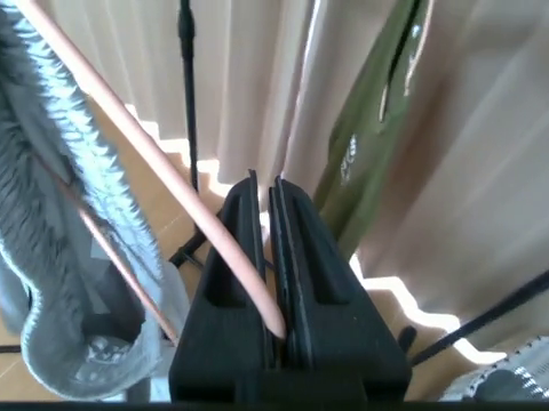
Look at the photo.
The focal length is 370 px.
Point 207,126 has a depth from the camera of 1058 millimetres.
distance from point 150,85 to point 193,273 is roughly 600 millimetres
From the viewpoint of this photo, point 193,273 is 1185 millimetres away.
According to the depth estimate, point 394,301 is 1188 millimetres from the camera.
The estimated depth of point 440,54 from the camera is 630 millimetres.
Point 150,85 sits 1076 millimetres from the camera.
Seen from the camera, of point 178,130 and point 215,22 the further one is point 178,130.
